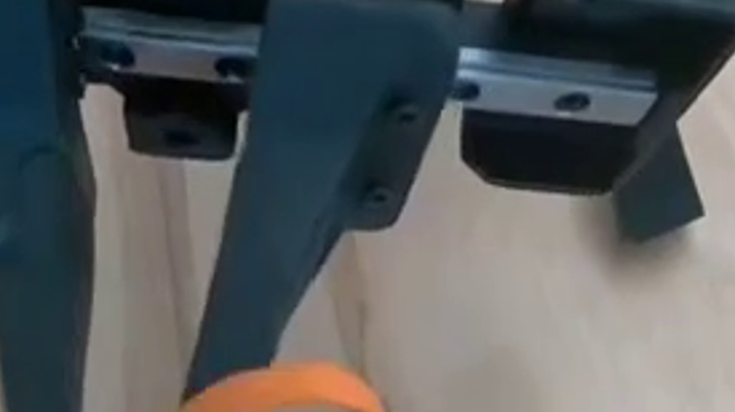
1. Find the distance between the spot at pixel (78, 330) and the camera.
123 mm
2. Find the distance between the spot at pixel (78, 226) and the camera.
131 mm
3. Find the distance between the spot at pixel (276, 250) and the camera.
124 mm
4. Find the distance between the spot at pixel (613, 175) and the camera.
179 mm
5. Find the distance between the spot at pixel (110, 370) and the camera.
233 mm
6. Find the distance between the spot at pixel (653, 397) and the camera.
224 mm
